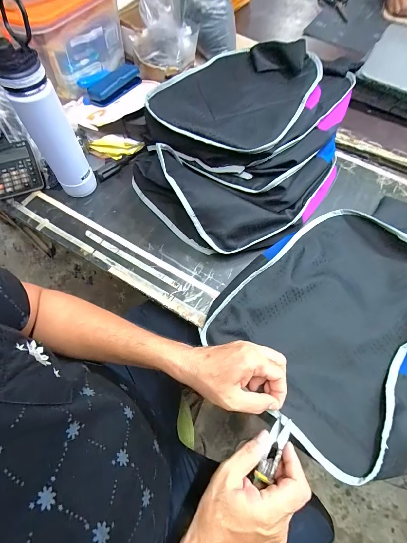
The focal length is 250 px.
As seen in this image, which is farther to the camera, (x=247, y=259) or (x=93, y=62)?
(x=93, y=62)

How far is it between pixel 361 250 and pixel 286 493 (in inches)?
16.55

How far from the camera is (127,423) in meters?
0.302

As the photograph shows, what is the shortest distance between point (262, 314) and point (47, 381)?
305mm

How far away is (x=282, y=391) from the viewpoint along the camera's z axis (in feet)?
1.056

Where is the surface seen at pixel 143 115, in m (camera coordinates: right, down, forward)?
(-0.142, -0.368, 0.616)

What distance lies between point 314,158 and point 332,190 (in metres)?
0.102

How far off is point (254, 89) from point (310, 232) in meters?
0.374

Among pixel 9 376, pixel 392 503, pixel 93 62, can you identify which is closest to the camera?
pixel 9 376

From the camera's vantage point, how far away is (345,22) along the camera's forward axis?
0.914 m

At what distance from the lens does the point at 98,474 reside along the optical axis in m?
0.240

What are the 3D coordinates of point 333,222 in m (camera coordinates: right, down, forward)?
(0.258, -0.095, 0.505)

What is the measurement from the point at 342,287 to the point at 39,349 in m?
0.473

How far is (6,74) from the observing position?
0.378 metres

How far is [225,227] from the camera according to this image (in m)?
0.496

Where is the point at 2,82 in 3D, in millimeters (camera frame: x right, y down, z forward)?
(-299, -280, 387)

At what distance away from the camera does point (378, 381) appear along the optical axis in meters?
0.375

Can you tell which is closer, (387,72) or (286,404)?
(286,404)

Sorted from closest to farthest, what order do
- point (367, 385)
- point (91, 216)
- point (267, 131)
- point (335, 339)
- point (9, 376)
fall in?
point (9, 376) → point (367, 385) → point (335, 339) → point (267, 131) → point (91, 216)

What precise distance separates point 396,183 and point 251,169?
0.402m

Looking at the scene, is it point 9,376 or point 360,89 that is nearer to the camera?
point 9,376

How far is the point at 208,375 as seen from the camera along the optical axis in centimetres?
30.6

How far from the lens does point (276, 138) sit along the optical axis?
483mm
